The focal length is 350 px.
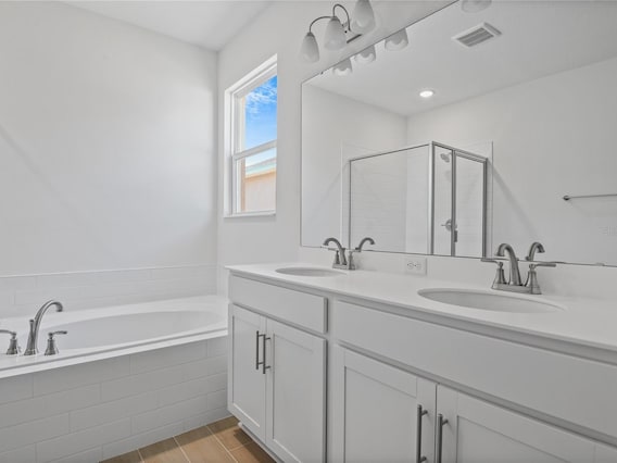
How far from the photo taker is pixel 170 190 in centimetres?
300

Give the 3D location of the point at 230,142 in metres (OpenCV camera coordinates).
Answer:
(-0.71, -0.81, 3.17)

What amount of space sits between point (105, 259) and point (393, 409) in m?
2.50

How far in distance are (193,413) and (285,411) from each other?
0.83m

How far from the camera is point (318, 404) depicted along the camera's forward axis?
4.31 feet

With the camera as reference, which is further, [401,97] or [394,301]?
[401,97]

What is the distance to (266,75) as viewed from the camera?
2.76 meters

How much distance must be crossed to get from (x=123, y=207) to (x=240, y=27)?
1735mm

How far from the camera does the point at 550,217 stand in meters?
1.21

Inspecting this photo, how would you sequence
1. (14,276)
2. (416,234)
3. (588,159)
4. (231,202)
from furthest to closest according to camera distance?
1. (231,202)
2. (14,276)
3. (416,234)
4. (588,159)

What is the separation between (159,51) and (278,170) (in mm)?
1577

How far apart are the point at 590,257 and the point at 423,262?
1.94 ft

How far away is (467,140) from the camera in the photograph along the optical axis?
1.43 m

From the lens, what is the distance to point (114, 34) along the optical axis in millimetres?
2710

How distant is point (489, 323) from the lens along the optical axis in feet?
2.74

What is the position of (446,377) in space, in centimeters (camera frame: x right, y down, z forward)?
(36, 38, 93)

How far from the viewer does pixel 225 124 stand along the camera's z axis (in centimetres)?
315

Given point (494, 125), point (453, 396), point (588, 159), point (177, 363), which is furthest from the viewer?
point (177, 363)

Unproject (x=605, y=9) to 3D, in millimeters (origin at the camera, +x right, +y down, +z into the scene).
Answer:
(924, -693, 1135)

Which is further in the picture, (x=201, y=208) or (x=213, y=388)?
(x=201, y=208)

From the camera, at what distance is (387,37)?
67.2 inches

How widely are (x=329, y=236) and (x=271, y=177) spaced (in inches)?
34.7

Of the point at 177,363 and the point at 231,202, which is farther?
the point at 231,202
